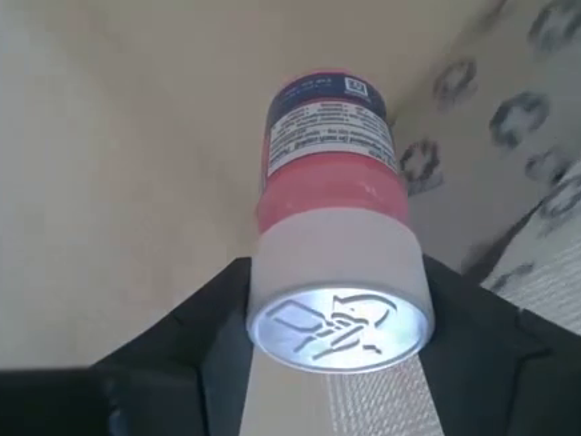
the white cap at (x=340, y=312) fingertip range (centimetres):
3
